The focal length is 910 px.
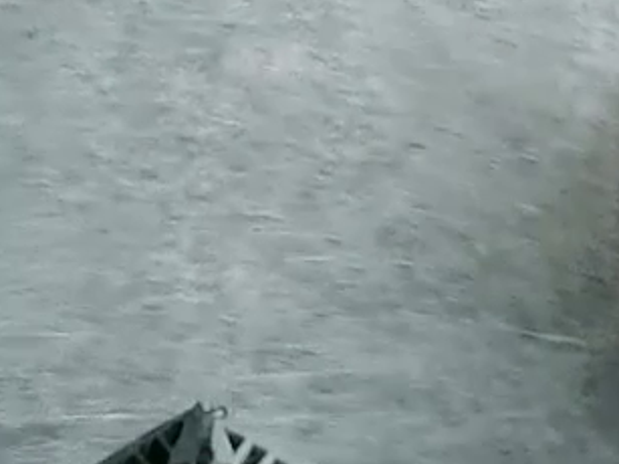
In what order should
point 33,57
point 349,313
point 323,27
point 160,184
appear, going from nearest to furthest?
point 349,313 → point 160,184 → point 33,57 → point 323,27

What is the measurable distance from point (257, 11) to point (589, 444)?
203 mm

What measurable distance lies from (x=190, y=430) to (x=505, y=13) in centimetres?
29.7

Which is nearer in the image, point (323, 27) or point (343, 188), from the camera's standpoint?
point (343, 188)

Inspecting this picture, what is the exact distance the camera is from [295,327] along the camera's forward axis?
0.24 meters

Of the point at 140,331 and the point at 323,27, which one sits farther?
the point at 323,27

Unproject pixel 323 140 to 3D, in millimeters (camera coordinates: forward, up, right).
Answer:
(303, 30, 5)

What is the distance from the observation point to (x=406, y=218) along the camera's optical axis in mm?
282

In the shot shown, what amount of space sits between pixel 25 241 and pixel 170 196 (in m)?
0.04

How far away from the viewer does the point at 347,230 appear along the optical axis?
0.27 meters

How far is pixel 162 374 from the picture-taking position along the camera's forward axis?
0.23 m

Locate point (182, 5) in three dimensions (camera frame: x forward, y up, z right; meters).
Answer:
(0.344, 0.084, -0.047)

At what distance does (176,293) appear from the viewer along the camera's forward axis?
0.24m

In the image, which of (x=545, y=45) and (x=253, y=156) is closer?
(x=253, y=156)

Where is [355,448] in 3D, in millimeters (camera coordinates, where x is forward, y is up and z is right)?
(219, -53, 11)

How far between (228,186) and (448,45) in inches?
4.90

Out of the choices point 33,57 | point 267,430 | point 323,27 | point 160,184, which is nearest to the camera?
point 267,430

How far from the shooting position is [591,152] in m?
0.32

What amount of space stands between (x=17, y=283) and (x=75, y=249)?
0.064 ft

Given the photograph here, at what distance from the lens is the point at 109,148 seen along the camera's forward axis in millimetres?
281

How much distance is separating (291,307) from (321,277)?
0.01m

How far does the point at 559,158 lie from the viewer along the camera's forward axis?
319 mm

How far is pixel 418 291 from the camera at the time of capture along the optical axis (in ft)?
0.86
